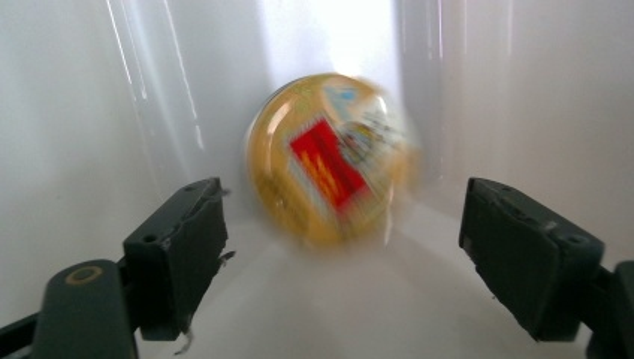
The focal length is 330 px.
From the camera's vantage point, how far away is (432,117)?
0.558 ft

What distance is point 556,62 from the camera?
0.170m

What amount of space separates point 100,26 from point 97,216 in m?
0.088

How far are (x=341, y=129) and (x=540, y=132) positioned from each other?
0.377ft

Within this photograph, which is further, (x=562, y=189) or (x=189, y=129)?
(x=562, y=189)

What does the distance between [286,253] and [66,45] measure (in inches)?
5.56

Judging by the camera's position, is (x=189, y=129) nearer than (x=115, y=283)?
No

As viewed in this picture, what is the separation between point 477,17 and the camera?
0.159 metres

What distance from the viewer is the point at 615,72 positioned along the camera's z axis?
0.578 ft

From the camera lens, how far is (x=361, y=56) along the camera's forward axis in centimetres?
15.7

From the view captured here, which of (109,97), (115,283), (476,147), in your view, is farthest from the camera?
(476,147)

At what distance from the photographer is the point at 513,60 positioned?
167 mm

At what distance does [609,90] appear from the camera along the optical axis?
0.586 ft

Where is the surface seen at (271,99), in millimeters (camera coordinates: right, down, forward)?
(-21, -38, 155)

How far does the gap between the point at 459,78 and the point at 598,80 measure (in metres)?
0.081

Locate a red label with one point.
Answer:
(329,160)

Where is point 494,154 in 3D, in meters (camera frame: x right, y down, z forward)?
(0.099, -0.014, 0.180)

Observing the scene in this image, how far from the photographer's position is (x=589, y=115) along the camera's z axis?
7.14 inches
